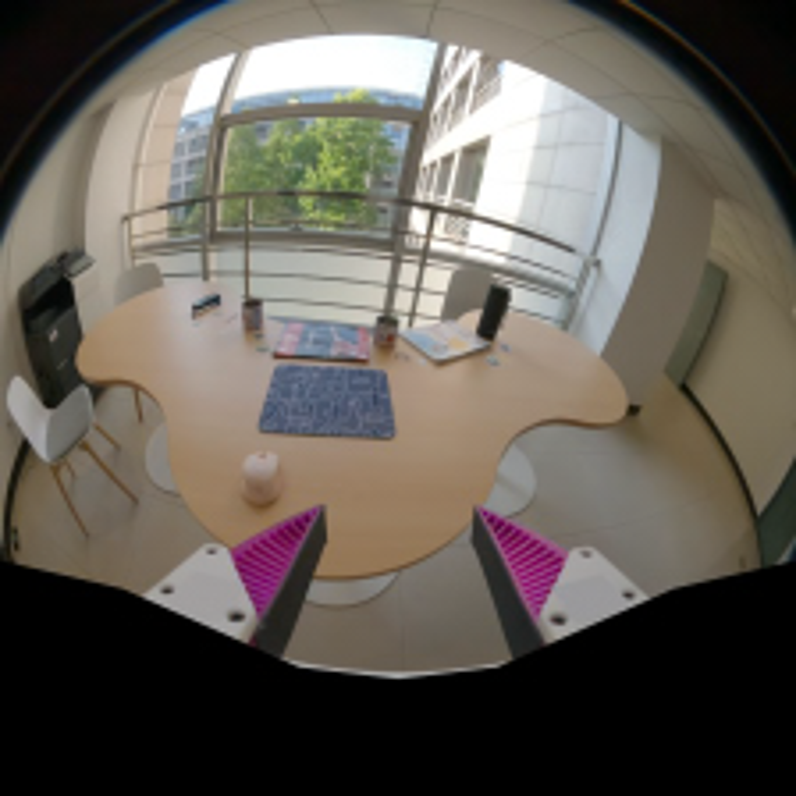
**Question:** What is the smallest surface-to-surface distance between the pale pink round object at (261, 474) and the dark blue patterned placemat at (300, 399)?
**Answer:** 83 mm

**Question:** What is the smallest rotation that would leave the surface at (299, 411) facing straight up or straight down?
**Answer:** 1 deg

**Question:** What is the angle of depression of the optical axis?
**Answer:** 39 deg

